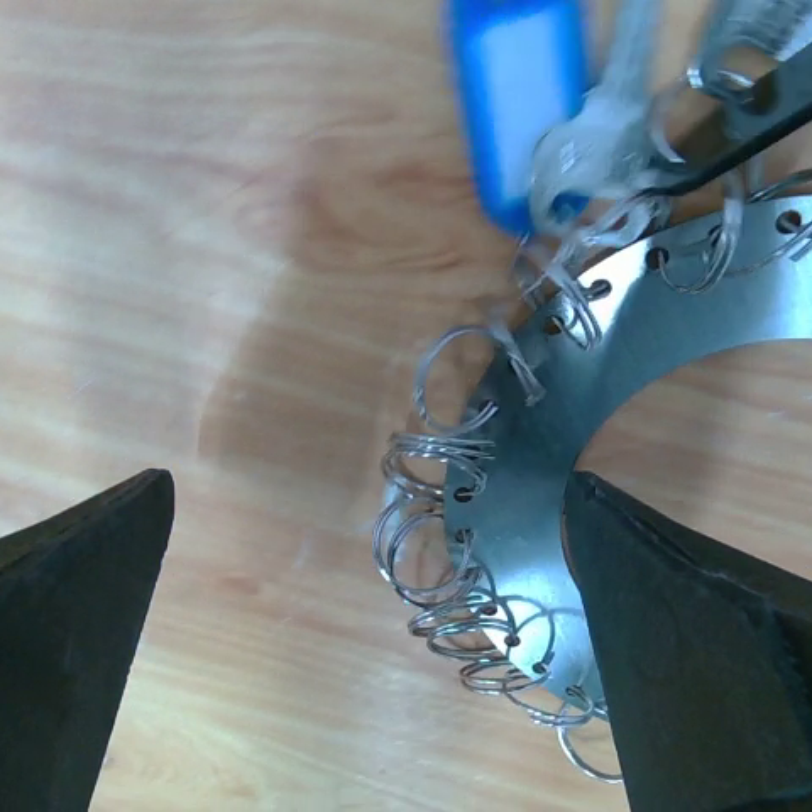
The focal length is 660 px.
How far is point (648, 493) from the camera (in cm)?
14.9
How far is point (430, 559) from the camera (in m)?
0.165
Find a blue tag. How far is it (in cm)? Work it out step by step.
Pixel: (518, 49)
Opposite edges: (463, 120), (581, 106)
Size in the image = sqrt((581 - 463)^2 + (120 - 106)^2) = 119 px
Physical size ≈ 2.1 cm
Distance from the camera = focal length * physical size / size in the image = 660 * 2.1 / 119 = 11.6 cm
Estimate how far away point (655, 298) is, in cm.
12.8
